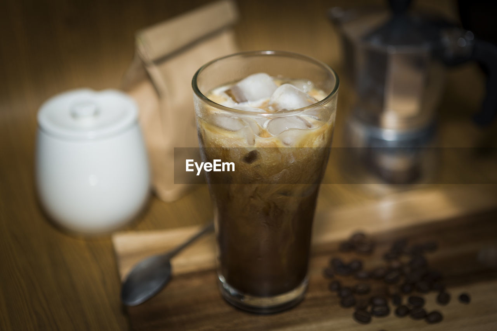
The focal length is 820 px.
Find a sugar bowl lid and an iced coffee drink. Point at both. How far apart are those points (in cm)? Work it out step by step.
Sugar bowl lid: at (87, 114), depth ≈ 55.0 cm
Iced coffee drink: at (267, 169), depth ≈ 45.0 cm
Difference in the image plane ≈ 12.3 cm
Depth difference = 55.0 - 45.0 = 10.0 cm
Straight-line distance = √(difference in the image plane² + depth difference²) = √(12.3² + 10.0²) = 15.9 cm
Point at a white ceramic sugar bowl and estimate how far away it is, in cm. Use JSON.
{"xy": [91, 160], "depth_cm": 54.6}
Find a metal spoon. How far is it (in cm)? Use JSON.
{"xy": [152, 274], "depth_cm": 52.3}
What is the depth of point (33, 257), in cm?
56.3
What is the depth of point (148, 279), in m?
0.518
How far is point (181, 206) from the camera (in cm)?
62.5
